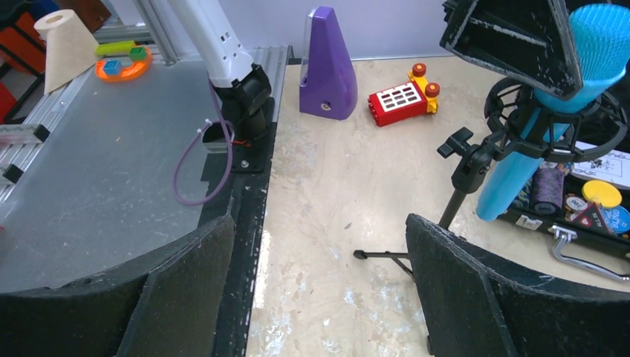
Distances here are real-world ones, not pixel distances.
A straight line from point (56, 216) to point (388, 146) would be 62.3 cm long.
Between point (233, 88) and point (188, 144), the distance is 19.8 cm.
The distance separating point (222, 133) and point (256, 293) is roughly 33.4 cm.
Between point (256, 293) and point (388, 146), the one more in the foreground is point (256, 293).
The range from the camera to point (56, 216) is 57.8 cm.
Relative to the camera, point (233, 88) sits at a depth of 51.5 cm.
